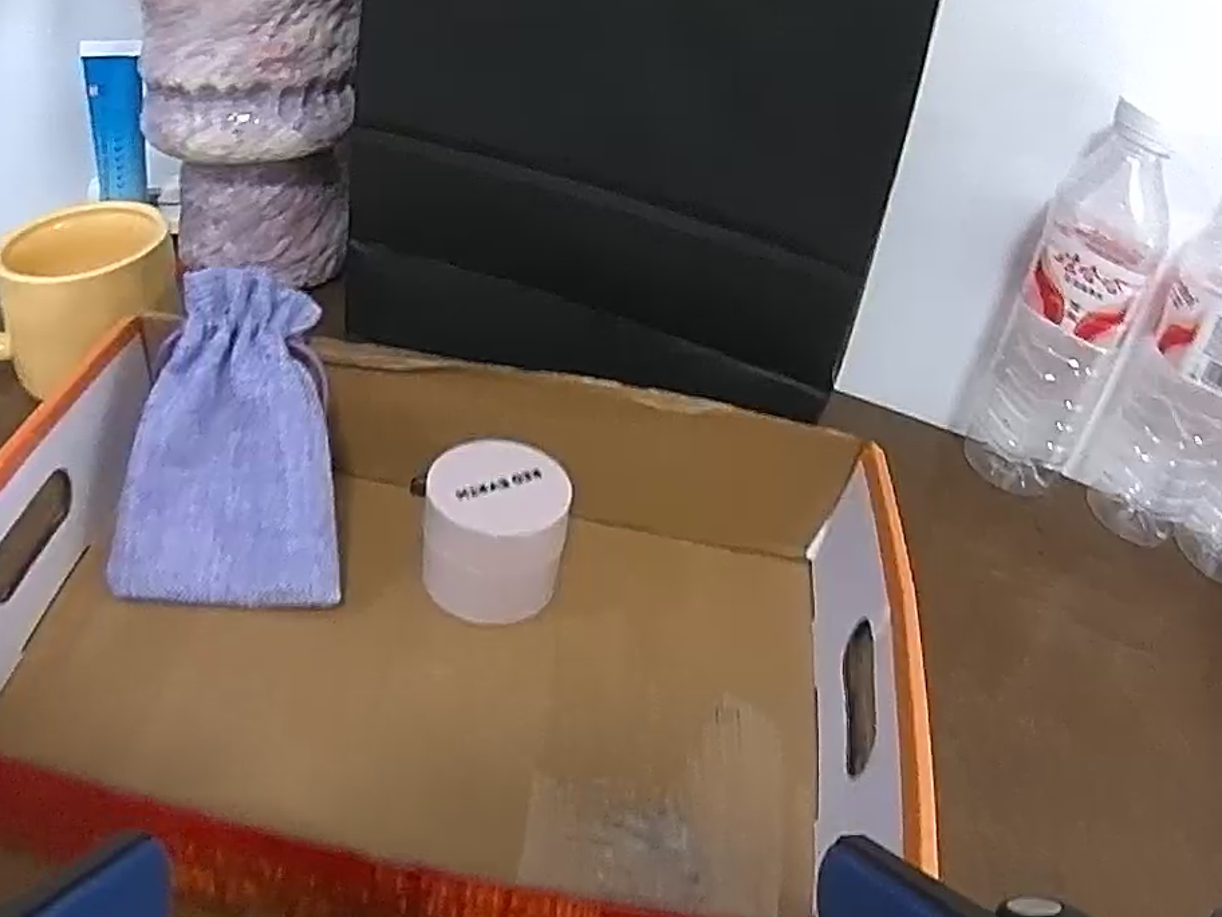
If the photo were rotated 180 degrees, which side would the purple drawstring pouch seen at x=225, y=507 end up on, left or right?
right
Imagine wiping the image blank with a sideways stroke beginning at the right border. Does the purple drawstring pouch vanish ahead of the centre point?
no
